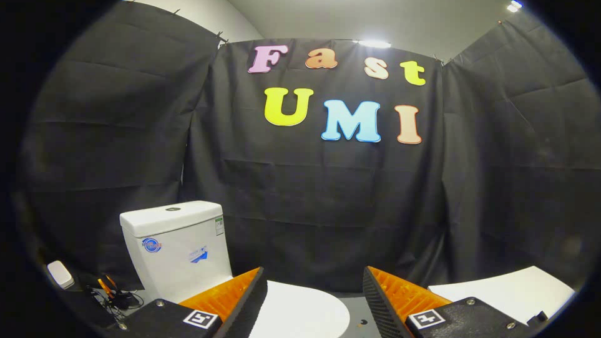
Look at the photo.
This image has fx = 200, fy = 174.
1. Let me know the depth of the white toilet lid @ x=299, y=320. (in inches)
roughly 15.8 inches
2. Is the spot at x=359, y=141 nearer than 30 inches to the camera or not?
no
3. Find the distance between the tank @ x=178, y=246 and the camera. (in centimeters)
roughly 47.3 centimeters
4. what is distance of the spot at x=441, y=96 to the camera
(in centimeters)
roughly 109.1 centimeters
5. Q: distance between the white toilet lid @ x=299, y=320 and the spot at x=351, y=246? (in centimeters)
roughly 81.8 centimeters
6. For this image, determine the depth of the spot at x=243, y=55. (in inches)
roughly 54.4 inches
